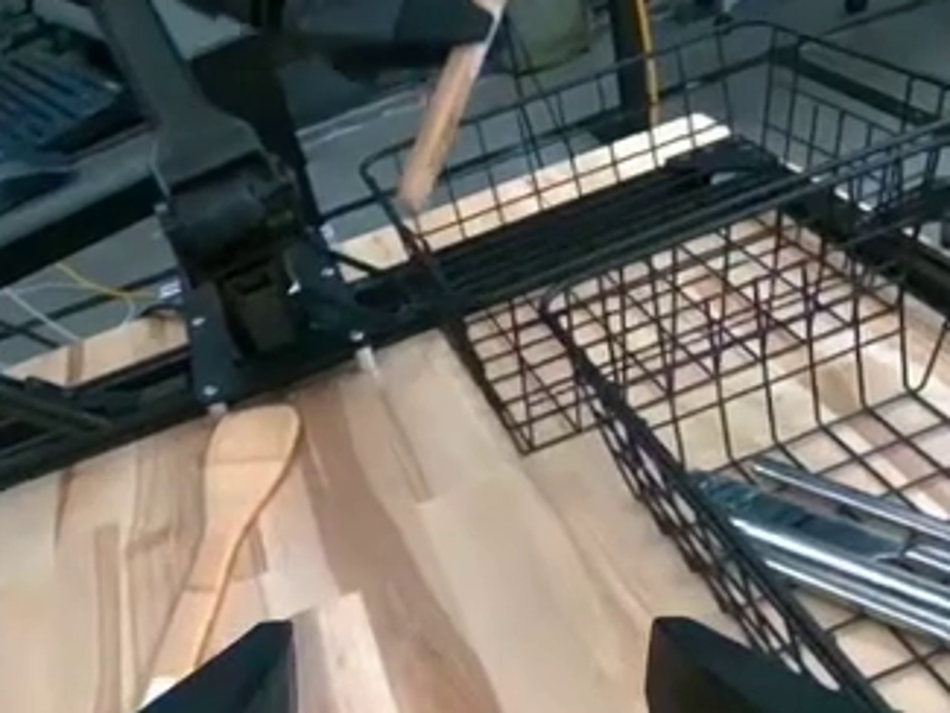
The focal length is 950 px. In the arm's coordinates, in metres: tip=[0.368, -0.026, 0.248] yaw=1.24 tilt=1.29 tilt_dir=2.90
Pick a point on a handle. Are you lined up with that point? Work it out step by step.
Handle: at (773, 471)
Where the gripper would land if lowered vertically: below the image
Gap right in the image ≈ 0.108 m
Gap up in the image ≈ 0.302 m
Image right, in the arm's axes = (cos(yaw), sin(yaw)) = (cos(1.24), sin(1.24)) = (0.325, 0.946)
Image up, in the arm's axes = (-sin(yaw), cos(yaw)) = (-0.946, 0.325)
Move = gap right * image right + gap up * image up = 0.108 * (0.325, 0.946) + 0.302 * (-0.946, 0.325) = (-0.251, 0.200) m
Target = tip + move = (0.368, -0.026) + (-0.251, 0.200) = (0.117, 0.174) m
Length of the move = sqrt((-0.251)^2 + 0.200^2) = 0.321 m
Lined up (within 0.02 m)? 0.321 >= 0.02, so no
